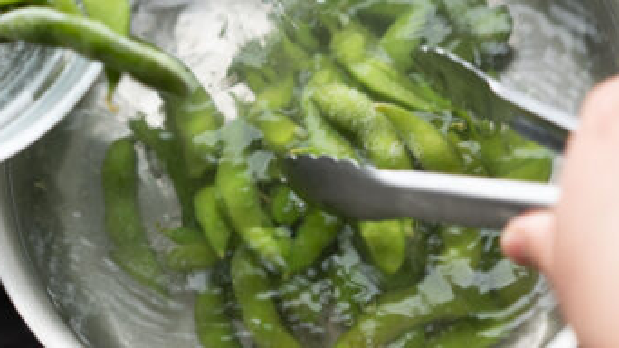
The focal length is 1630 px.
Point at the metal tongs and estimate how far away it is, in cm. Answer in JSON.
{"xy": [438, 185], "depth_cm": 52.5}
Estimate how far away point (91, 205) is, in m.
0.654
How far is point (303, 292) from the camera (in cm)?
62.5
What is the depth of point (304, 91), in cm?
63.1
